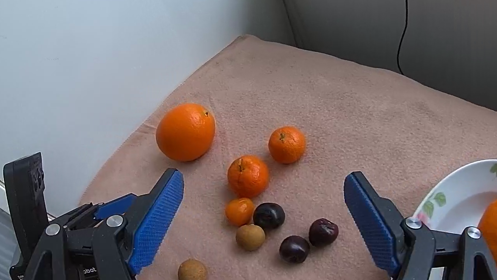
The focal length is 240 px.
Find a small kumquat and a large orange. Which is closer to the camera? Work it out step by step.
Small kumquat: at (239, 211), depth ≈ 20.2 cm
Large orange: at (185, 132), depth ≈ 25.1 cm
Comparison: 20.2 < 25.1
Closer to the camera: small kumquat
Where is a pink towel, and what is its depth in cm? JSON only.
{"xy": [337, 136], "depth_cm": 23.7}
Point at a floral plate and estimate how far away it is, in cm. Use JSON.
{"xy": [453, 198], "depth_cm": 13.5}
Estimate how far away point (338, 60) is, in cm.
31.3
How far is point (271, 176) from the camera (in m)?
0.236
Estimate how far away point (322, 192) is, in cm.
20.5
